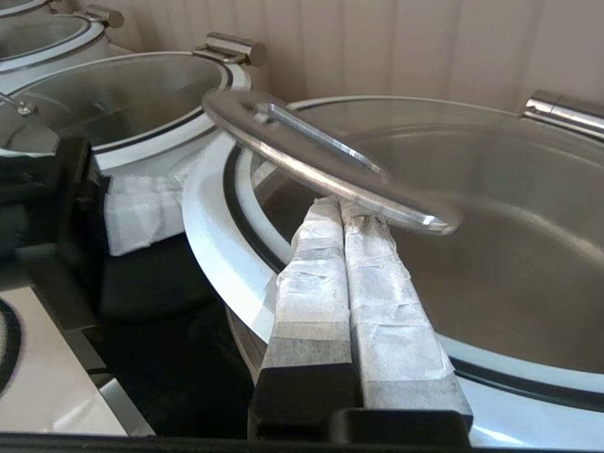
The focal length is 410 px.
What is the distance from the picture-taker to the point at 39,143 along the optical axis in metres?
0.460

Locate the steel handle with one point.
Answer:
(331,156)

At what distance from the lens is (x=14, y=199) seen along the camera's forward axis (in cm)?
17.8

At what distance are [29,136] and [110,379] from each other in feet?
1.030

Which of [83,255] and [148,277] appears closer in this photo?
[83,255]

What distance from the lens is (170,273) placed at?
1.329ft

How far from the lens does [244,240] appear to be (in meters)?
0.166

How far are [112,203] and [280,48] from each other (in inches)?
16.70

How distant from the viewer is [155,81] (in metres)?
0.566

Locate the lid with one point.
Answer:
(533, 251)

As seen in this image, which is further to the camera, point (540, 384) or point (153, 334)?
point (153, 334)

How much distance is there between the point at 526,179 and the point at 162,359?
321 mm

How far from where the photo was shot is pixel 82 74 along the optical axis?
1.830 feet

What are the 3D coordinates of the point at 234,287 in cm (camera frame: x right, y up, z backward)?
(-2.5, -2.2, -14.8)

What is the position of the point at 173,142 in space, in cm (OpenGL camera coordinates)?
(-12.3, 8.0, -38.7)

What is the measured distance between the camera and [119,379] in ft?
1.038

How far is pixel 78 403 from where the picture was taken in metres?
0.302

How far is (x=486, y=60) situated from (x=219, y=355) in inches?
13.75

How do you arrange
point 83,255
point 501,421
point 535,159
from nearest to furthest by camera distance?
point 501,421
point 83,255
point 535,159
